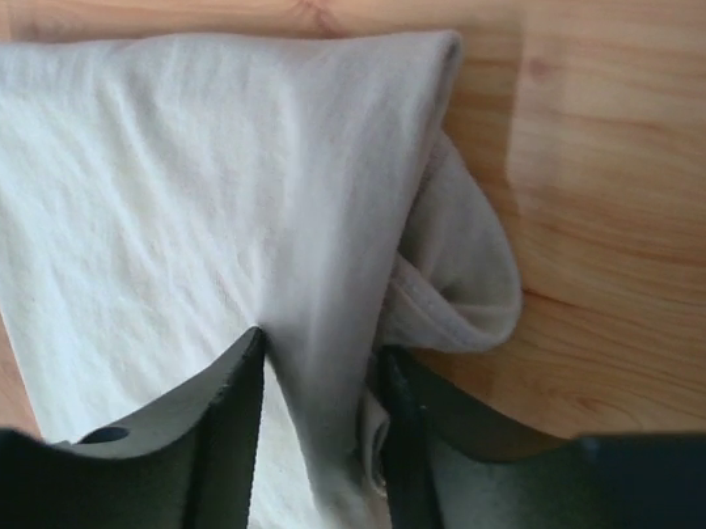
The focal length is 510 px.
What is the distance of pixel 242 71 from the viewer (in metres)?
0.136

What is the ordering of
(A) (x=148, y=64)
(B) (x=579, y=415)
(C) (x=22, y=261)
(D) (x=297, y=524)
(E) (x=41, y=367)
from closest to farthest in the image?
(B) (x=579, y=415) < (A) (x=148, y=64) < (D) (x=297, y=524) < (C) (x=22, y=261) < (E) (x=41, y=367)

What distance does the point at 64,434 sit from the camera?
0.258 metres

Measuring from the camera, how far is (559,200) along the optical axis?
0.365ft

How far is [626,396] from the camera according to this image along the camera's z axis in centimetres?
11.6

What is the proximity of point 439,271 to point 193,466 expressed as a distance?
0.076 meters

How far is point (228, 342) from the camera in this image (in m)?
0.169

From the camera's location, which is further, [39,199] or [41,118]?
[39,199]

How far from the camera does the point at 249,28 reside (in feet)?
0.468

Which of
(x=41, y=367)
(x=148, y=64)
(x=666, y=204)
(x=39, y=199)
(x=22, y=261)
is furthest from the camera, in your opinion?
(x=41, y=367)

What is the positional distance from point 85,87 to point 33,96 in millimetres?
34

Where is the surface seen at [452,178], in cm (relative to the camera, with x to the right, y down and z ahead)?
(2.2, -2.0, 11.7)

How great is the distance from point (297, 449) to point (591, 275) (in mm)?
106

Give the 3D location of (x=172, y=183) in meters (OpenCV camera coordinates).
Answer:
(-0.058, -0.026, 0.160)

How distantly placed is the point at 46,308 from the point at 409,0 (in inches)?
8.26

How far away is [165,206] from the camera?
0.544ft

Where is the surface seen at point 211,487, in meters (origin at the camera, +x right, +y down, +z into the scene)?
(-0.022, 0.034, 0.075)

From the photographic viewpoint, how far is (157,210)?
169 mm

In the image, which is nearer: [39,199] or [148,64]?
[148,64]

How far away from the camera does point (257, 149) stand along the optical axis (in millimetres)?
139

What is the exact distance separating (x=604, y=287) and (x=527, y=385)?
0.106ft

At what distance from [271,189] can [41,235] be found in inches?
5.36

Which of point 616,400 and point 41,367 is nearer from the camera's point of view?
point 616,400
